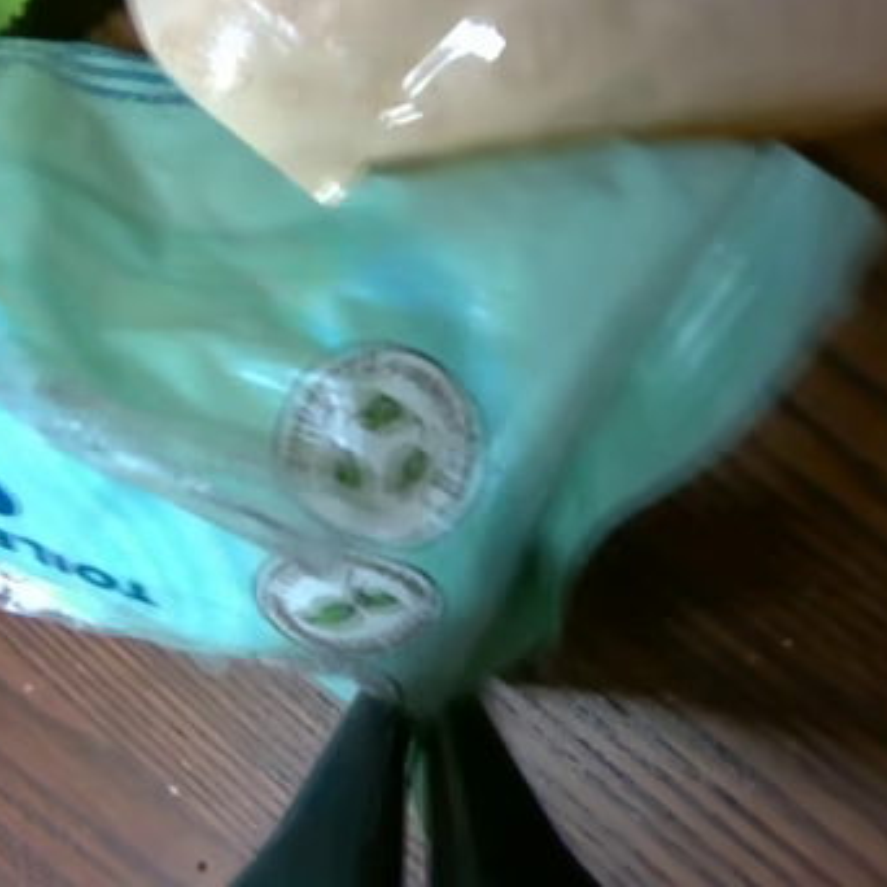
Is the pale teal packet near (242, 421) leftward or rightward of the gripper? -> left
